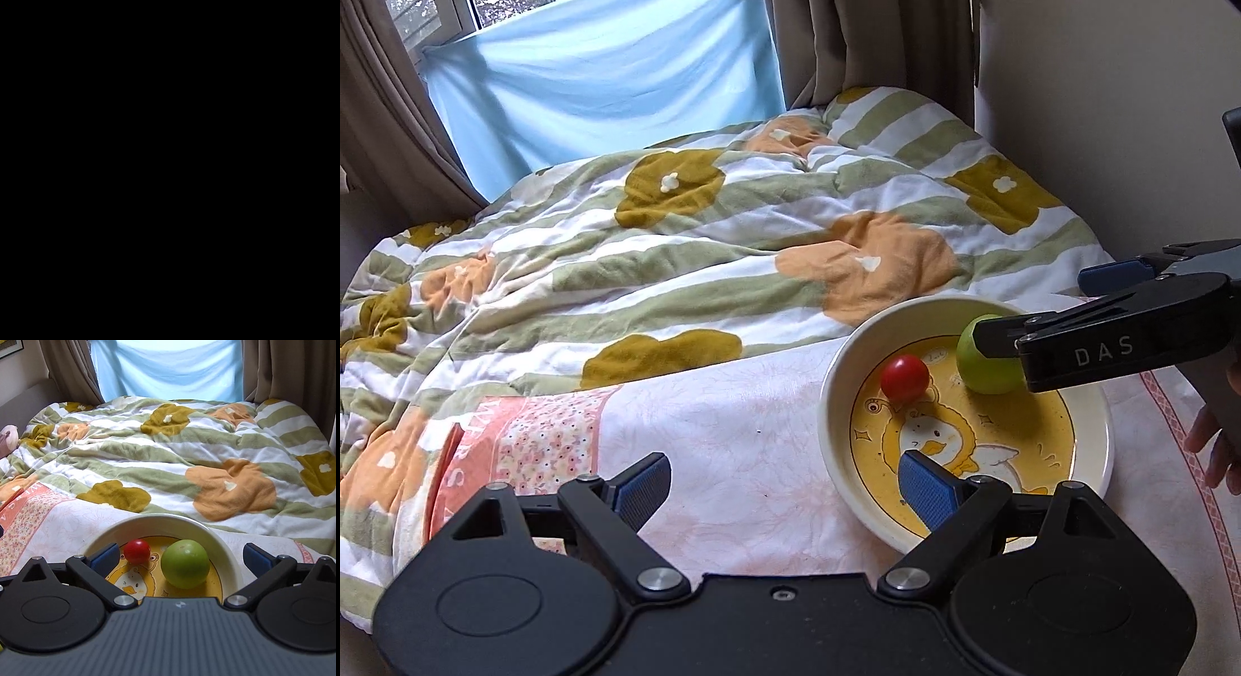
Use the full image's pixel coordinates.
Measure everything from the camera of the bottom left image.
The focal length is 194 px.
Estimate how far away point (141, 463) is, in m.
0.675
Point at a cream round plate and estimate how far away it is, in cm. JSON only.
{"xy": [225, 547], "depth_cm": 20.4}
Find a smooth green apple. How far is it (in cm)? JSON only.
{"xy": [185, 564], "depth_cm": 18.3}
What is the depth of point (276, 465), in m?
0.556
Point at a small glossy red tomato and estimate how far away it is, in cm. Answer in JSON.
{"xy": [137, 551], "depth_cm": 21.9}
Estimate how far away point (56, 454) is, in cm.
86.1
